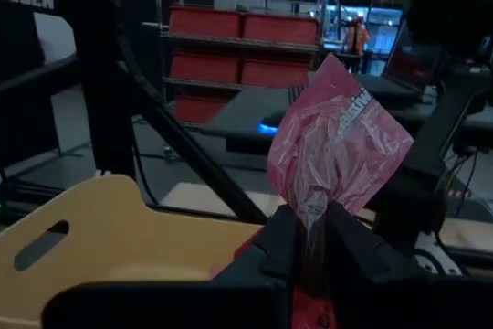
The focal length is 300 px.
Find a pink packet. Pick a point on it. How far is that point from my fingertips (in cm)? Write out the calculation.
Where the fingertips would meet: at (301, 215), depth ≈ 10.9 cm
Pink packet: at (337, 147), depth ≈ 10.0 cm
Forward = object depth - fingertip depth = 10.0 - 10.9 = -0.9 cm
Right of the fingertips ≈ 1.1 cm
Down from the fingertips ≈ -2.5 cm
Straight-line distance = sqrt(forward^2 + right^2 + down^2) = sqrt((-0.9)^2 + 1.1^2 + (-2.5)^2) = 2.9 cm
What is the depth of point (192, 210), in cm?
44.7
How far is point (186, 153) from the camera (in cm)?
33.8
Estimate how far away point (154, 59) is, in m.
2.121
